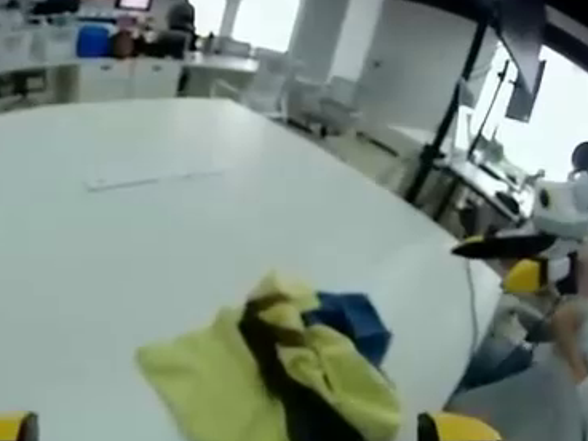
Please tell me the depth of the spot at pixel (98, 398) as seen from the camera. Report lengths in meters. That's 0.221 meters.
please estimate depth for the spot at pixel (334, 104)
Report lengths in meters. Depth: 3.548 meters.
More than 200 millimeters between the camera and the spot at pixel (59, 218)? yes
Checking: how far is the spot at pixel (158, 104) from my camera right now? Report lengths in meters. It's about 1.028 meters away.
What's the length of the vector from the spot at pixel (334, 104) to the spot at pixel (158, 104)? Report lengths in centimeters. Best guess: 281.4 centimeters.
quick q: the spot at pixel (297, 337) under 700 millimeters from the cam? yes
